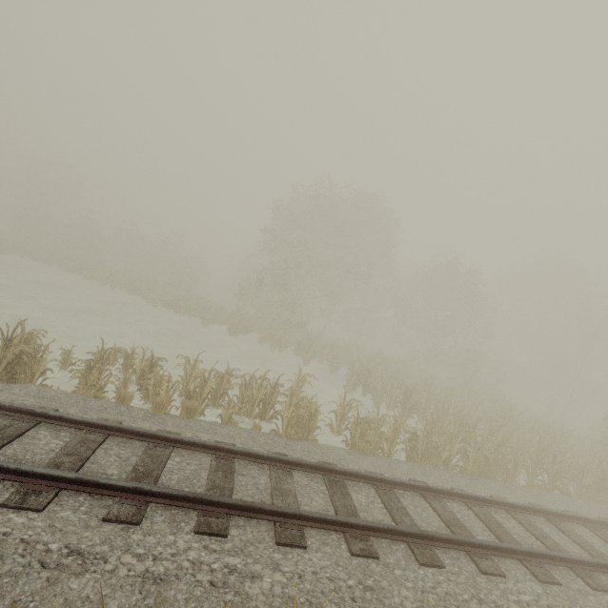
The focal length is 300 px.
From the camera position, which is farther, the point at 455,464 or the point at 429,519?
the point at 455,464

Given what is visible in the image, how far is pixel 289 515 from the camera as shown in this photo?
504 centimetres

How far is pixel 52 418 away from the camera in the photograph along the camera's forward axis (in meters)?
5.74

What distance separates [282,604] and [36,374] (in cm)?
807

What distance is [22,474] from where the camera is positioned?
4.32m

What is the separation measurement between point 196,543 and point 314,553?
1.75 metres

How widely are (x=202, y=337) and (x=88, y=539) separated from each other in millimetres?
17160

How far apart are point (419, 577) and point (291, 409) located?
14.8 ft

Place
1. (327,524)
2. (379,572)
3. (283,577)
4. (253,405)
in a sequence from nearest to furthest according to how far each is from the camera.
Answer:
(283,577)
(379,572)
(327,524)
(253,405)

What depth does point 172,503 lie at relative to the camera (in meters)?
4.66

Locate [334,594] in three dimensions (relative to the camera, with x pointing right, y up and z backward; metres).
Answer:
(0.42, -3.99, -4.19)

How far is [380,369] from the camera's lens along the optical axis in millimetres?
18306

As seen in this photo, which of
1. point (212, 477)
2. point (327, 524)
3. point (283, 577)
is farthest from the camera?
point (212, 477)

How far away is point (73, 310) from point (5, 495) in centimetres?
1766

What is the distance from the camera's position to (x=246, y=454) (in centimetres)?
642

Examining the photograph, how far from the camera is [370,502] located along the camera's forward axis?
6.28 metres

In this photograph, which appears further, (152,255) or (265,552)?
(152,255)

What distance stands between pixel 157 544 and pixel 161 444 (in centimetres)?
222

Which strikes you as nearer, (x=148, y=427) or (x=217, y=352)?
(x=148, y=427)

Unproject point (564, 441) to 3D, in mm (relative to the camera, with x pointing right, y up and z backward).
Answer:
(11674, -6177, -13635)

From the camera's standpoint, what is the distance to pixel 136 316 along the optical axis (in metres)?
21.3
